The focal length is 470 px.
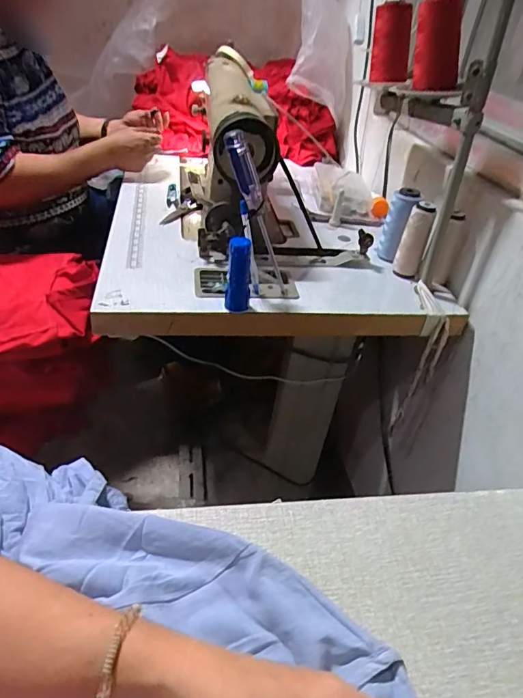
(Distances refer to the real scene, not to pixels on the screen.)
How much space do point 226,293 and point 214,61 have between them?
608mm

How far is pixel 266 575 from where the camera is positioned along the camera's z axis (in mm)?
334

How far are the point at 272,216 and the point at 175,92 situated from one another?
1.937ft

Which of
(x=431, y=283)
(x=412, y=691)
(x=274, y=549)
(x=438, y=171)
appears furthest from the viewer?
(x=438, y=171)

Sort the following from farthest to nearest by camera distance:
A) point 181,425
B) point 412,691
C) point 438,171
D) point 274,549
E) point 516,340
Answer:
point 181,425 > point 438,171 > point 516,340 > point 274,549 > point 412,691

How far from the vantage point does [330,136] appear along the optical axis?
121.9 cm

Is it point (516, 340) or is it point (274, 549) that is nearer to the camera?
point (274, 549)

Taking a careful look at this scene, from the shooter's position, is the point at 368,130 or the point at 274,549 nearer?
the point at 274,549

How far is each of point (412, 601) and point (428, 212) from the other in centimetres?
55.1

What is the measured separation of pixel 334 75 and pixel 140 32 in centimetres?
54.1

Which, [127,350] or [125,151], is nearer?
[125,151]

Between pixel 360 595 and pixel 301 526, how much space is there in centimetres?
6.7

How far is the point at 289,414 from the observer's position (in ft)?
3.057

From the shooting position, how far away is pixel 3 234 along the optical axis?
0.945 metres

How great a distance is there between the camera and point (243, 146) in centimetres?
56.6

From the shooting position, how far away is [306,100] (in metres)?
1.176

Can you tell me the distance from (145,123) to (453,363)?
2.646ft

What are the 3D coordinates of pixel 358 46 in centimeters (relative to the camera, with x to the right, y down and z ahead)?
(20.6, -64.7, 100.7)

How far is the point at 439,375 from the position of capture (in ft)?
2.597

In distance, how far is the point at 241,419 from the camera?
1444mm

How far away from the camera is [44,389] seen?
73.5 cm

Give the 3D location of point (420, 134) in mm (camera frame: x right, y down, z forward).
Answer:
(319, -429, 944)

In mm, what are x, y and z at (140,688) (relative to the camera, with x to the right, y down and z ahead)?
(-60, 170, 235)
